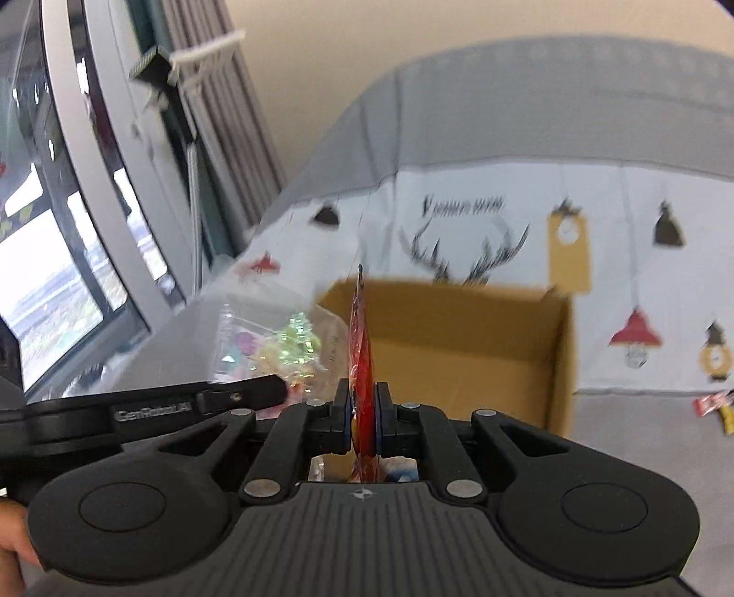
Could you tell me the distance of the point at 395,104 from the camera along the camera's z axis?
1.798 feet

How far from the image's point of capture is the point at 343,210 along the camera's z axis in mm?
562

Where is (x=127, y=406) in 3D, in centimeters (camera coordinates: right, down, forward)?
(-9.7, 3.9, 10.9)

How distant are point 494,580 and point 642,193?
523mm

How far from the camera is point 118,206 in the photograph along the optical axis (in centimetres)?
74.0

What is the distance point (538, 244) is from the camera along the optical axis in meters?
0.412

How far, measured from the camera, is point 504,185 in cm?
44.0

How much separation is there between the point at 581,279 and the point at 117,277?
106.4 cm

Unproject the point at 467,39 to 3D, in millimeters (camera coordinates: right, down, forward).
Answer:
(207, -569, 534)

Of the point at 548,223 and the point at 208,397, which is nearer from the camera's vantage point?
the point at 208,397

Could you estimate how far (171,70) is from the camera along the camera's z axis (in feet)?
1.640

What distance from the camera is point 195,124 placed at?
63.7cm

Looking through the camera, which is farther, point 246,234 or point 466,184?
point 246,234

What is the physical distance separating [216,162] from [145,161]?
1.197ft

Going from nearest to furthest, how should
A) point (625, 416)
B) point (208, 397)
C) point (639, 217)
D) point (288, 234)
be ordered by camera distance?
point (208, 397), point (625, 416), point (639, 217), point (288, 234)

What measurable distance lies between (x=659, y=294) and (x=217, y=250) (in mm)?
944

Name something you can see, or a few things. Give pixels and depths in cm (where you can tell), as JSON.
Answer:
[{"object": "clear bag", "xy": [280, 345]}, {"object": "white printed cushion cover", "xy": [504, 220], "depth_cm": 43.5}, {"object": "window", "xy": [60, 256]}]

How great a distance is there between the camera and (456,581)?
0.115 ft
